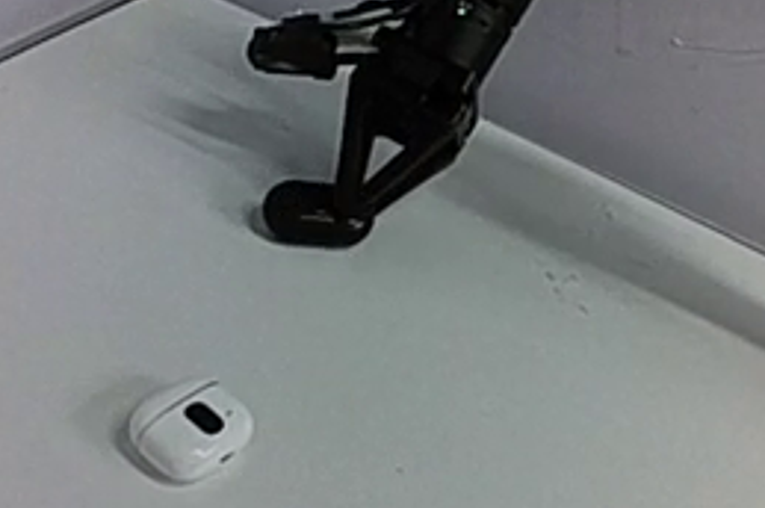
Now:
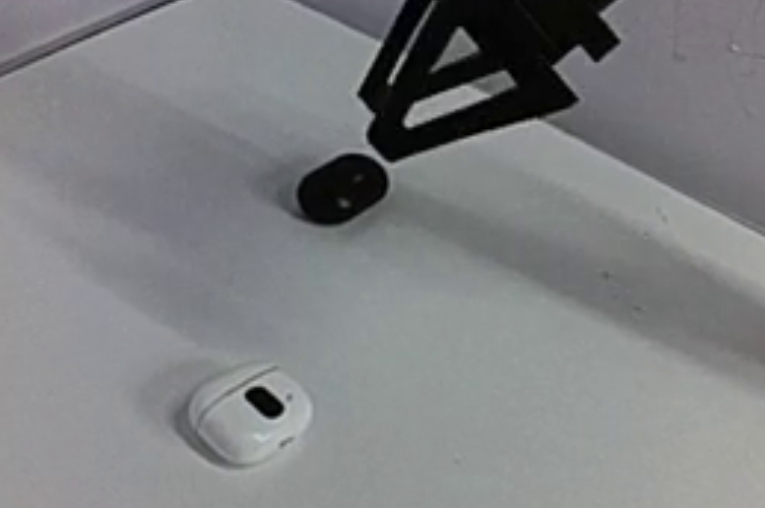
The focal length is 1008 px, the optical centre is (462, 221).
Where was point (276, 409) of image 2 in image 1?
[216, 424]
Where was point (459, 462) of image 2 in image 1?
[402, 471]
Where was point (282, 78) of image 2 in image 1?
[222, 84]
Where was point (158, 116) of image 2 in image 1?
[97, 128]
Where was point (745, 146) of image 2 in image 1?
[691, 139]
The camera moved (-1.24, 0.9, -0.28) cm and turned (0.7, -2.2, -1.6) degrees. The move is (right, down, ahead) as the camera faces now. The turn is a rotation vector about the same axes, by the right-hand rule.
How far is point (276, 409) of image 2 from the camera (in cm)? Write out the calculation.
In image 1: (216, 424)
Lens distortion: too large to triangulate
Estimated depth ≈ 44.4 cm
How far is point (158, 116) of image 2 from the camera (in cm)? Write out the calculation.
In image 1: (97, 128)
Lens distortion: too large to triangulate
Estimated depth ≈ 63.8 cm
